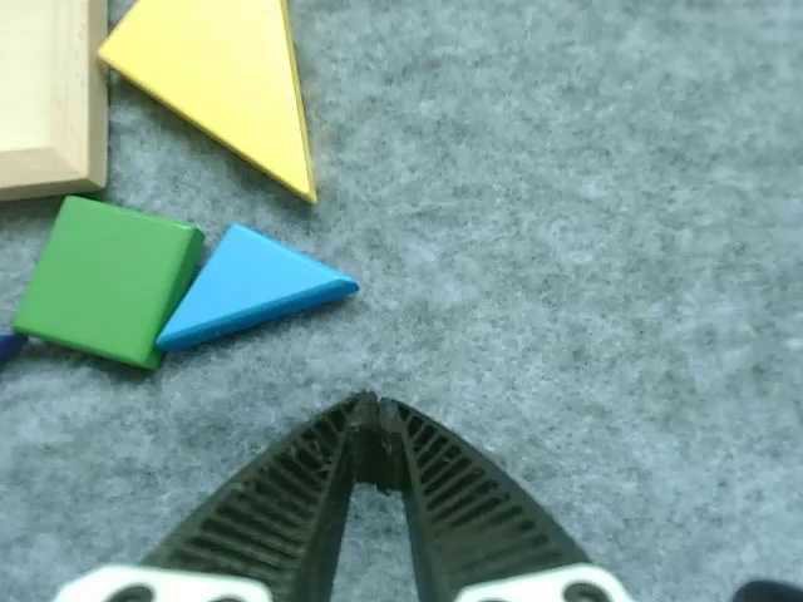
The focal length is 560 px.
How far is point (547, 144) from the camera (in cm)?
14.1
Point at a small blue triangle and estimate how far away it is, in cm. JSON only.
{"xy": [255, 281], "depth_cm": 13.0}
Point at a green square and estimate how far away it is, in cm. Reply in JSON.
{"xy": [113, 275], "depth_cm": 13.1}
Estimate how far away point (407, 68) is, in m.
0.146
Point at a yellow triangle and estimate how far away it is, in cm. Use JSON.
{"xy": [216, 59], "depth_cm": 13.9}
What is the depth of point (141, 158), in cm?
14.6
